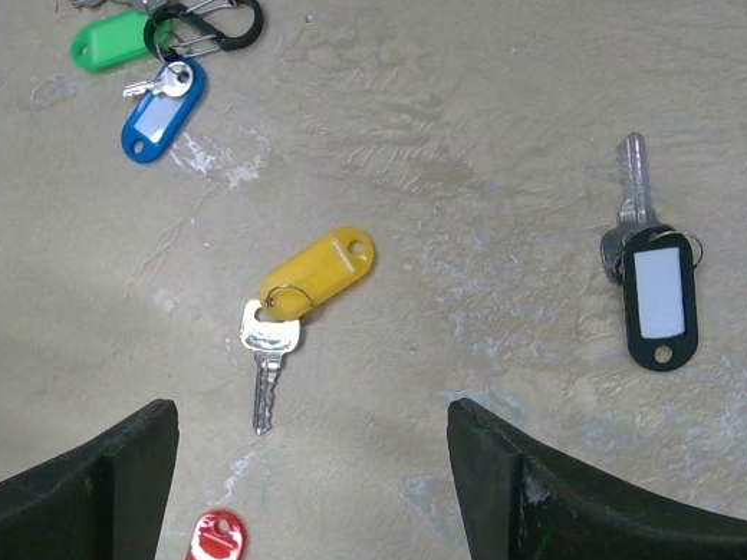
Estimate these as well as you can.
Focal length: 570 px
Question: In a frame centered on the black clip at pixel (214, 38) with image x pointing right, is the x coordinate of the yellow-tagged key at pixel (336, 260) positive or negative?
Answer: Positive

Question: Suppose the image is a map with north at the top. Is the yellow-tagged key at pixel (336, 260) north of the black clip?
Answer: No

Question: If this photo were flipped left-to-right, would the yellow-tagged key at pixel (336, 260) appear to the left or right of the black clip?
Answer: Left

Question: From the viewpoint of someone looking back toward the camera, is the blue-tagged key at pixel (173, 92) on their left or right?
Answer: Right

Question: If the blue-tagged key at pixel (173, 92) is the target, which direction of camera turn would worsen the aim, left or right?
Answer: Right

